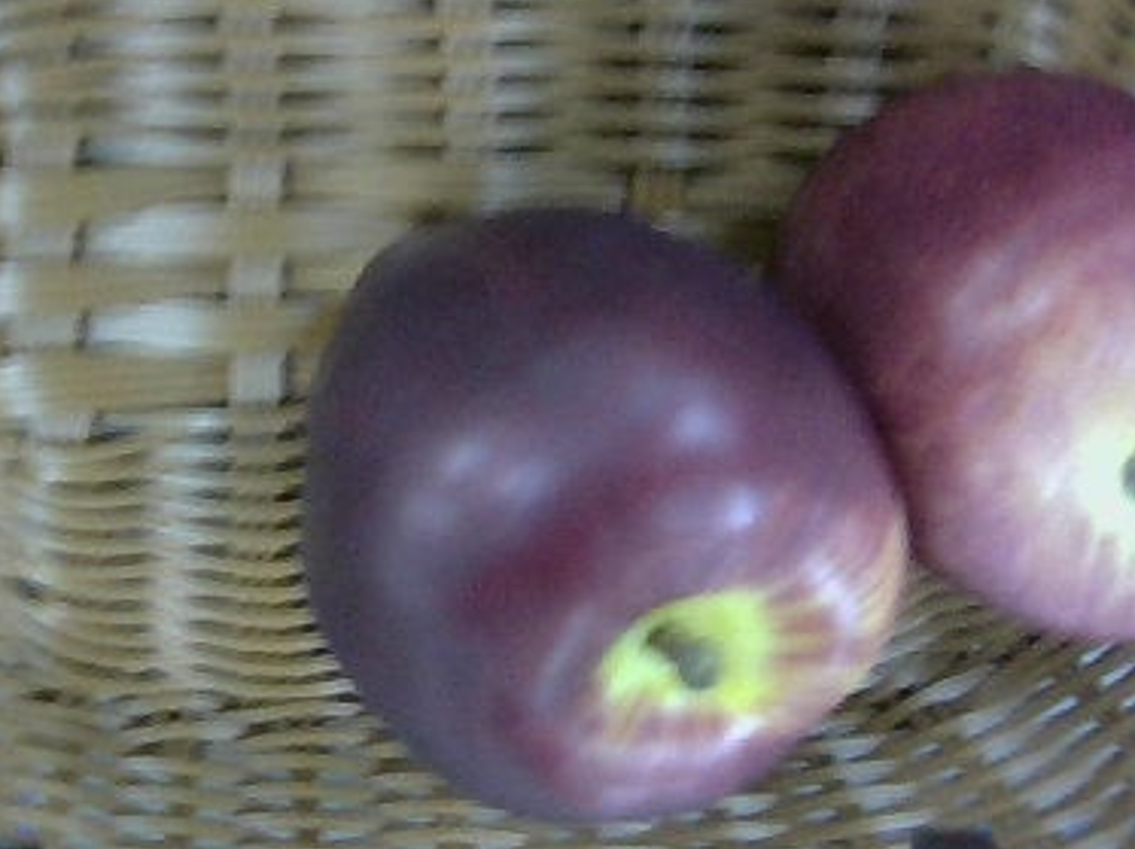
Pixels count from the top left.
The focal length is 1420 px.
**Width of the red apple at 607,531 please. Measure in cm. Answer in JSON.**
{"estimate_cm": 7.5}

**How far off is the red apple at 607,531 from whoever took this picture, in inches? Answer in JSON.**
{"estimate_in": 6.3}

